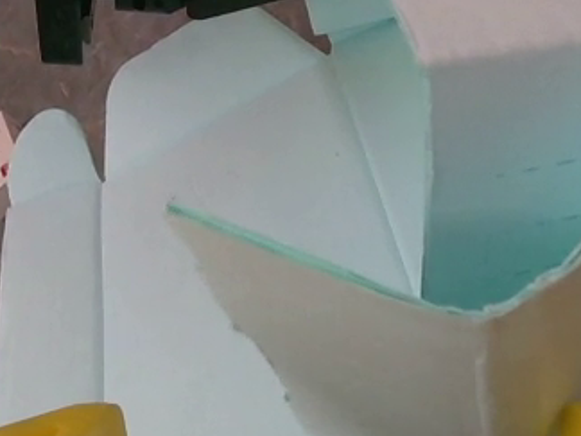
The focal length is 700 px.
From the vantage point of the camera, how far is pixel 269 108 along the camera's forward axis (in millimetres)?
297

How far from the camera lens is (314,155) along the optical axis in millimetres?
276

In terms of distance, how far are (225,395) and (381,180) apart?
0.309 ft

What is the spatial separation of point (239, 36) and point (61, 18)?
0.164 meters

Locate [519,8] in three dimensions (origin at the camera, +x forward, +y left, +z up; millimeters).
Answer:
(79, -27, 24)

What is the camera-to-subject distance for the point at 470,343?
0.243 feet

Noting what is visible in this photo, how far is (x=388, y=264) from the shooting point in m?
0.243

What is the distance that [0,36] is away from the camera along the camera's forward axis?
45.2 cm

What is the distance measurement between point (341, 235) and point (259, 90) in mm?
86

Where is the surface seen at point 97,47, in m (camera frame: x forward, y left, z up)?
(0.398, 0.108, 0.096)

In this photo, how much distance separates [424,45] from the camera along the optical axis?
0.075 m

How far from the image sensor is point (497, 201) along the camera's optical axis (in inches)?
3.47

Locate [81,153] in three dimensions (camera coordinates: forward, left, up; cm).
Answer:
(34.5, 10.0, 3.2)

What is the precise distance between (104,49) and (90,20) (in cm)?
22.9

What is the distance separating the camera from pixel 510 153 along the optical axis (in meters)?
0.084

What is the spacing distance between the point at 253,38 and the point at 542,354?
0.263 meters

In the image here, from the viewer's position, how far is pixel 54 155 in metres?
0.352

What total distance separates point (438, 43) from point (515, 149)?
0.69 inches
